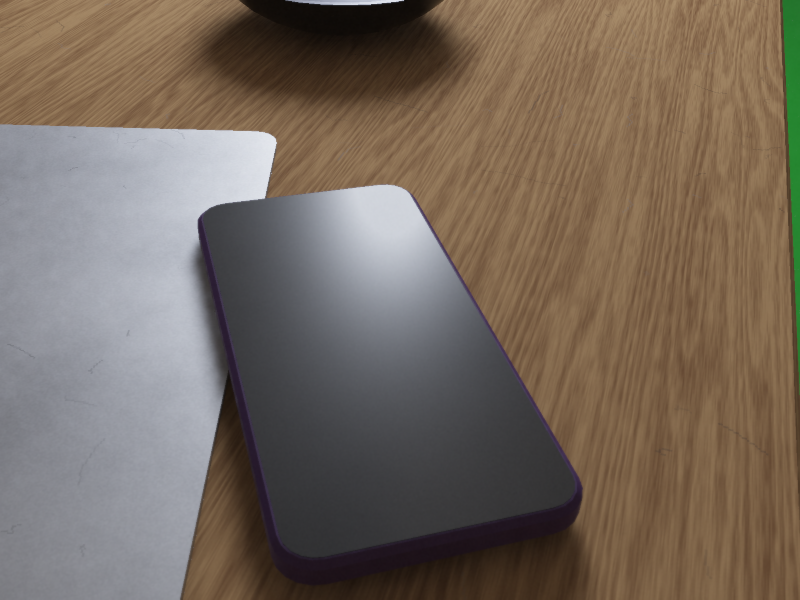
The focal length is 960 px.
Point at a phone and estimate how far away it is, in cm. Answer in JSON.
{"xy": [373, 389], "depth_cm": 24.3}
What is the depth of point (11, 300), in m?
0.281
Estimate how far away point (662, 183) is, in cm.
35.5
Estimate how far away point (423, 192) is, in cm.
34.4
